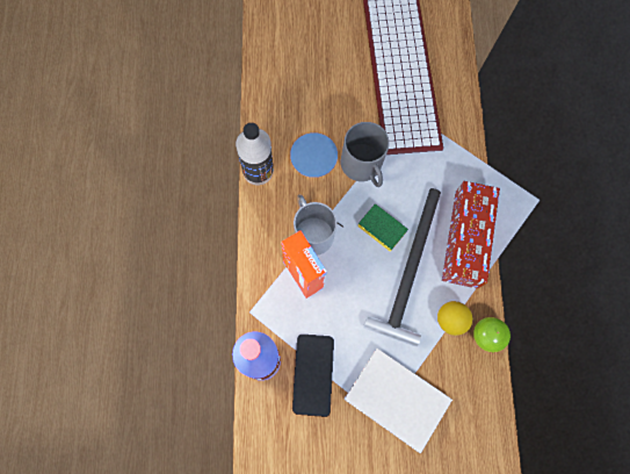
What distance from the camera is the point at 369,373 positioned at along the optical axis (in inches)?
45.68

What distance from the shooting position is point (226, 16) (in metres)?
2.423

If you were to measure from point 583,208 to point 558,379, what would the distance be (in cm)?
47.2

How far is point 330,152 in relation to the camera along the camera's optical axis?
1.299m

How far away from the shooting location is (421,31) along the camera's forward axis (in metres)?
1.372

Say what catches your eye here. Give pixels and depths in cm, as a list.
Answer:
- ball [455,317]: 115.1 cm
- mug [364,149]: 130.3 cm
- coaster [313,155]: 129.6 cm
- bottle [255,155]: 113.1 cm

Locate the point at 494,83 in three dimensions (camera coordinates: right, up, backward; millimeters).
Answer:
(624, 535, -2080)

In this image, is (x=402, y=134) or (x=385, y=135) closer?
(x=385, y=135)

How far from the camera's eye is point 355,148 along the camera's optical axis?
1303 mm

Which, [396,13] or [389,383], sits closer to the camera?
[389,383]

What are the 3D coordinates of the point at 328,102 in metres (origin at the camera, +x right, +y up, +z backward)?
(0.032, 0.304, -1.335)

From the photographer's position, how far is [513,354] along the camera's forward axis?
6.404 feet

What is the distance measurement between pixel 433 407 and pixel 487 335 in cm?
17.2

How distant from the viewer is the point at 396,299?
3.952 ft

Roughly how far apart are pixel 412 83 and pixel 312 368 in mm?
666

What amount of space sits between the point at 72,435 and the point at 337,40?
61.27 inches

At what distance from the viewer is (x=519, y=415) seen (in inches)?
75.28
